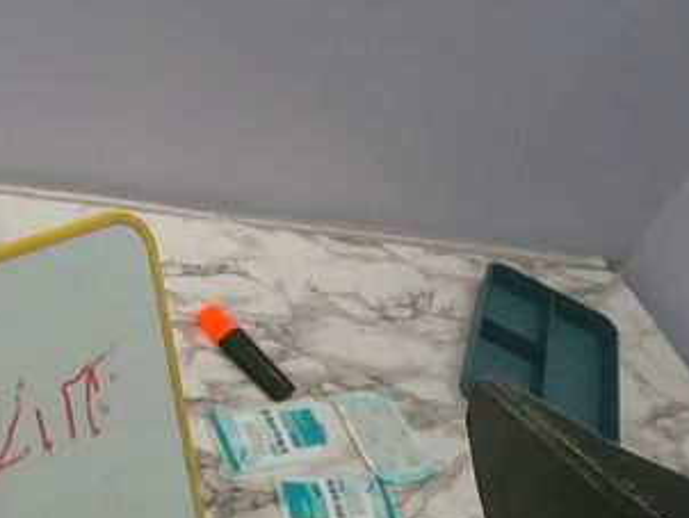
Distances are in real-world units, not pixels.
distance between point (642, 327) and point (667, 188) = 174 mm.
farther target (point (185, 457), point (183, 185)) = Point (183, 185).
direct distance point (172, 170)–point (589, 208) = 516 mm.
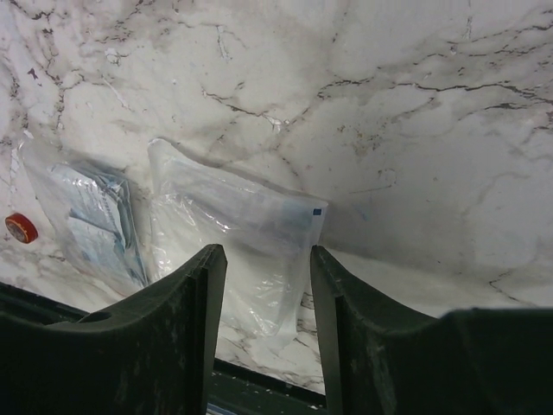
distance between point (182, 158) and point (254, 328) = 97 mm.
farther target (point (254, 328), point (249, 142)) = Point (254, 328).
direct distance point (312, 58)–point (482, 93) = 55 mm.
